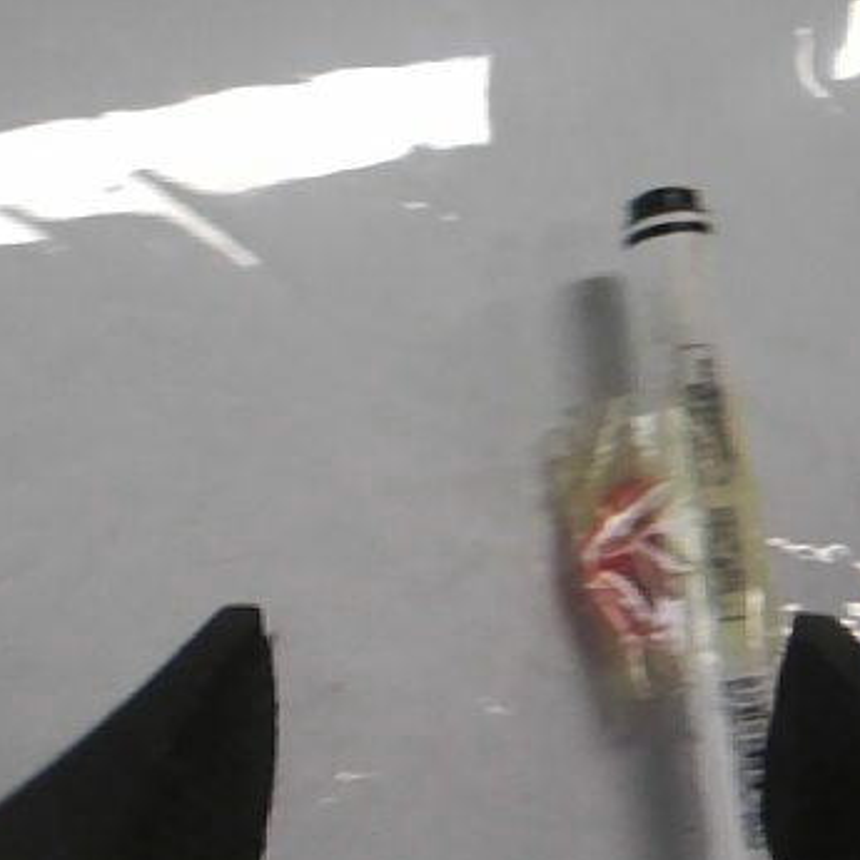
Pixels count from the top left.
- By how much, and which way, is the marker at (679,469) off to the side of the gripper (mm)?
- Right: 24 mm.
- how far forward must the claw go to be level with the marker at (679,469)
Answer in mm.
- 72 mm.
